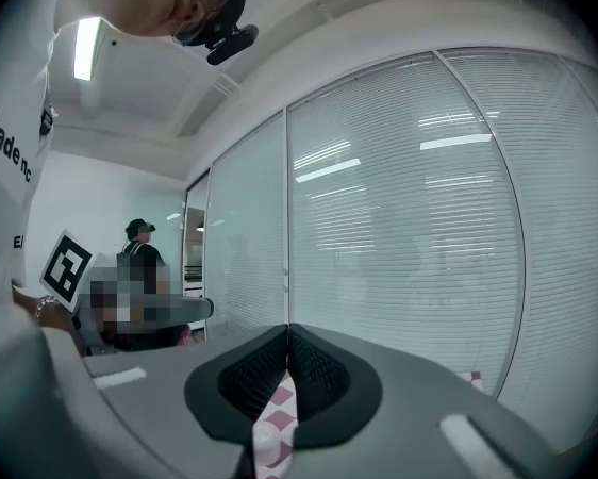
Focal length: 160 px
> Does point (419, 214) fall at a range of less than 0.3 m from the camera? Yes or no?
No
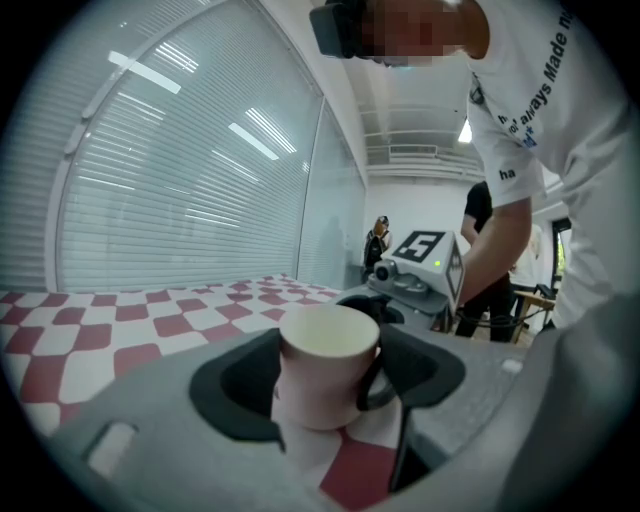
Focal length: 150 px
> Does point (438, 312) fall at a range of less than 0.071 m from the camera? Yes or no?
No
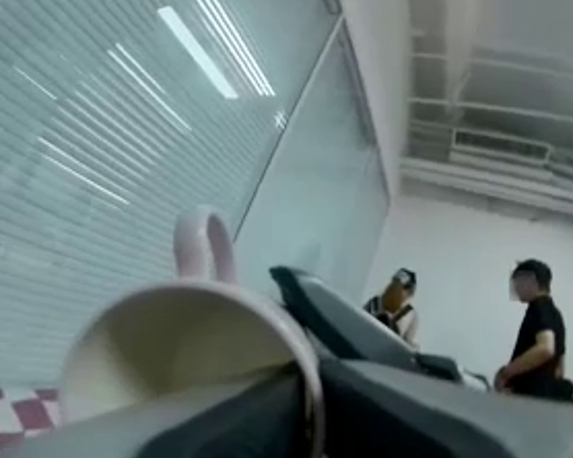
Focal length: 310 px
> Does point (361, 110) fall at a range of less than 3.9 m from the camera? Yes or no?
Yes
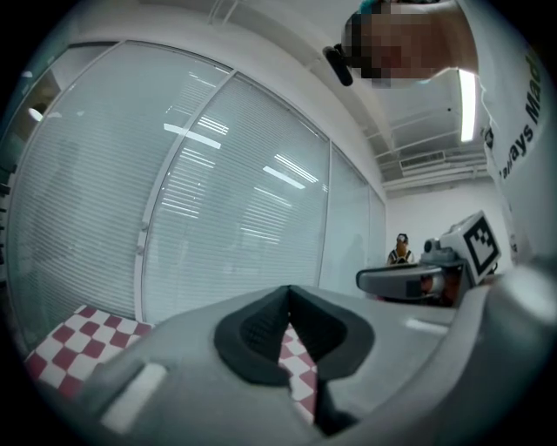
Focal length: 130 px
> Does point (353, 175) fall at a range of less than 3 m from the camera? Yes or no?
Yes
